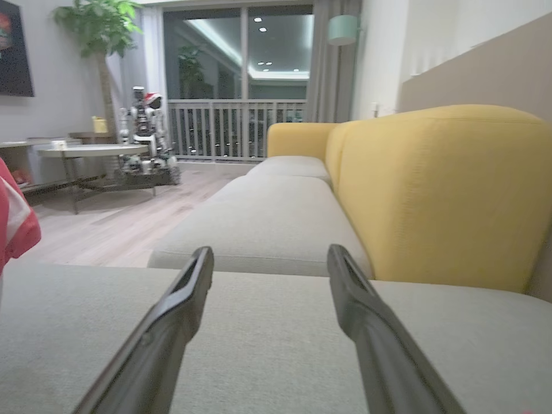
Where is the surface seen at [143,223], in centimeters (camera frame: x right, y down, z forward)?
(-90.2, 11.2, 189.1)

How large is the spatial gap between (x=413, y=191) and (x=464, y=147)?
0.12 meters

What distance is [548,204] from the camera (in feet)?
1.79

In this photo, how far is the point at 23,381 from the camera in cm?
25.1

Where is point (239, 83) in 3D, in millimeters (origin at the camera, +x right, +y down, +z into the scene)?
(-514, -1720, 4075)

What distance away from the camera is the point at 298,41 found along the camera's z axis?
12.689 feet

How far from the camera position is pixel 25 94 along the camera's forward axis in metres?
2.42

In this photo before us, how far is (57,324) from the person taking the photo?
33.5 cm

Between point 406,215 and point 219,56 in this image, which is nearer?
point 406,215

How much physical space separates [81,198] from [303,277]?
2681mm

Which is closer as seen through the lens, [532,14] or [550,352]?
[550,352]

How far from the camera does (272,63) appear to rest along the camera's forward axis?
156.30 inches

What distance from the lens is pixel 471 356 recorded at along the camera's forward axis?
311mm

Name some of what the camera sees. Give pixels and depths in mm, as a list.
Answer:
- yellow backrest (443, 190): 563 mm

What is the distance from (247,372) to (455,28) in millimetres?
2084

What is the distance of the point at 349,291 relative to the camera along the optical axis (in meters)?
0.08

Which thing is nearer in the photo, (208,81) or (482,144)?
(482,144)

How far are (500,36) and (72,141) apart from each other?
332.2 centimetres
